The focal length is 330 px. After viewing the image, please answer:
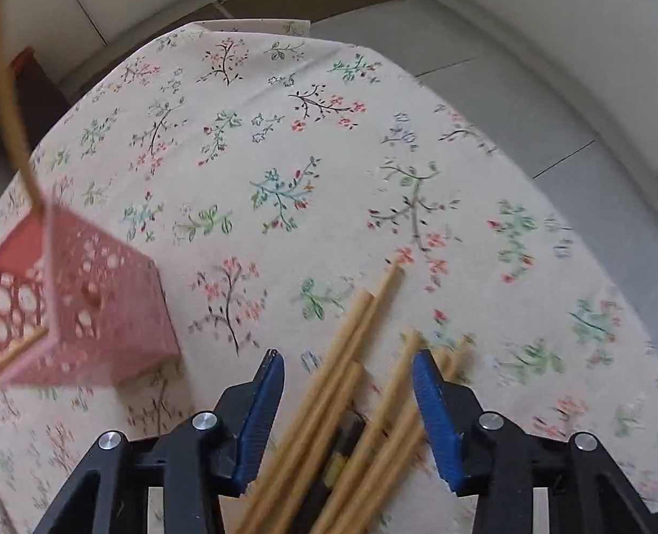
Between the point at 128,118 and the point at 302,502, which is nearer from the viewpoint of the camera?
the point at 302,502

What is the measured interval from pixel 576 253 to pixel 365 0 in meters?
0.87

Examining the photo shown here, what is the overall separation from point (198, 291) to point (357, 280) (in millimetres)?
96

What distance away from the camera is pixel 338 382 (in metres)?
0.17

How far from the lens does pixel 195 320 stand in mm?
187

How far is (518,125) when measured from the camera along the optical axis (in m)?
0.51

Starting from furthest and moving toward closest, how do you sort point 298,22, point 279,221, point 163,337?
point 298,22, point 279,221, point 163,337

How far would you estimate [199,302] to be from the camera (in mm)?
190

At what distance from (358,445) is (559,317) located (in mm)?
139

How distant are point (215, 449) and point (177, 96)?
0.29 metres

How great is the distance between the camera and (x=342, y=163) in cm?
20.6

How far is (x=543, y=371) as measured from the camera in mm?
154

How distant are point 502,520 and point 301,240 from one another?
0.17 metres

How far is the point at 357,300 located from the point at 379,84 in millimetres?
168

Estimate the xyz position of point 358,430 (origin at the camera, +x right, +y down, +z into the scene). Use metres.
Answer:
(0.015, 0.085, 0.157)

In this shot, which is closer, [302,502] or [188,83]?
[302,502]

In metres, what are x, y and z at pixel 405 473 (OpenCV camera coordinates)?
(0.039, 0.111, 0.149)

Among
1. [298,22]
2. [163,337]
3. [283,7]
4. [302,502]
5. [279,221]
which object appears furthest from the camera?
[283,7]

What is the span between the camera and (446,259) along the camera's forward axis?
0.18 meters

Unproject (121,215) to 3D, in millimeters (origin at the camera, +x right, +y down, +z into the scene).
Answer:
(-160, -41, 218)

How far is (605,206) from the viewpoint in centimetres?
44.2

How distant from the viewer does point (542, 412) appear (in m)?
0.15

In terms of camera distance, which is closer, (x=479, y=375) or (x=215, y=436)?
(x=215, y=436)
